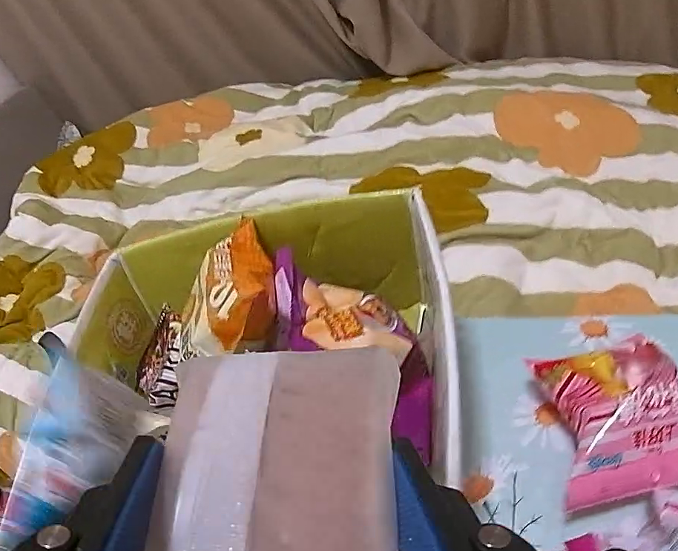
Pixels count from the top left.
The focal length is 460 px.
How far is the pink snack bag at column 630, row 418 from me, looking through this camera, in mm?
217 millimeters
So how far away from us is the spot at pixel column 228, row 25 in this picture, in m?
1.169 meters
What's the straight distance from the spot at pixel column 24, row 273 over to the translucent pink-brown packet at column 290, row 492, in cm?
105.1 centimeters
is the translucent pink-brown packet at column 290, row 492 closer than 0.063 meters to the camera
No
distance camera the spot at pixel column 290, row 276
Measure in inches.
11.1 inches
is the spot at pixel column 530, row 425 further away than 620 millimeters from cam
No
